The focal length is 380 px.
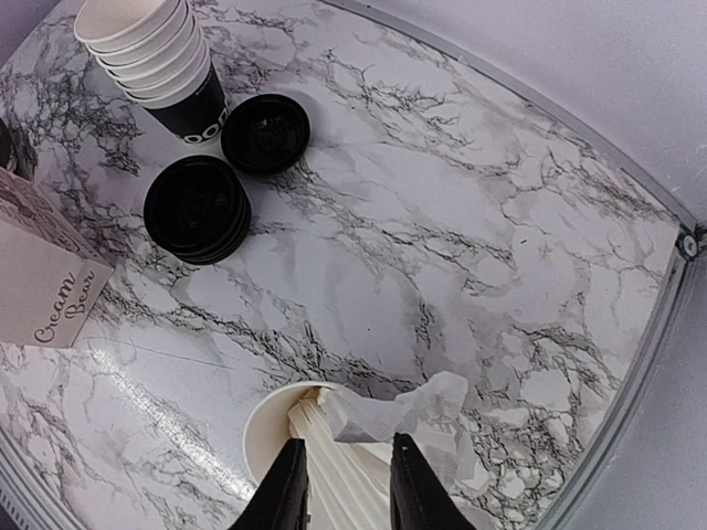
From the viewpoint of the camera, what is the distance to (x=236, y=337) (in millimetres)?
336

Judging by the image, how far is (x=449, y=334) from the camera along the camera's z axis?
1.068 feet

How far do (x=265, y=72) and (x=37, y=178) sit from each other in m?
0.35

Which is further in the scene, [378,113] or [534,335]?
[378,113]

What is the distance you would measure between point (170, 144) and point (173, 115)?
0.09 m

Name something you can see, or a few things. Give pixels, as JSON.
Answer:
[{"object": "crumpled white wrapper", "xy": [420, 403]}]

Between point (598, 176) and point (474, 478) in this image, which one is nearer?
point (474, 478)

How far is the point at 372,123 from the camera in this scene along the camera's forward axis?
0.37 metres

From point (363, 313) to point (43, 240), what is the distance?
288 mm

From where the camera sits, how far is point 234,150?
0.35m

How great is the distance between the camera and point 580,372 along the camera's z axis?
30.8 centimetres

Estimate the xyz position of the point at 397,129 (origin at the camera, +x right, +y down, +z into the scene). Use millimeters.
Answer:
(54, -135, 371)

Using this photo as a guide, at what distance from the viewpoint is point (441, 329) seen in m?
0.33

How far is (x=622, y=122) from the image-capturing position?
1.078ft

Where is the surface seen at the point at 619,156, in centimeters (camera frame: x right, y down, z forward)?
(32.1, -12.4, 35.3)

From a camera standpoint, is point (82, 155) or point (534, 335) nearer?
point (534, 335)

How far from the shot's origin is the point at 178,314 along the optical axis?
0.34m

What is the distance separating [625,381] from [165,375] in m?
0.46
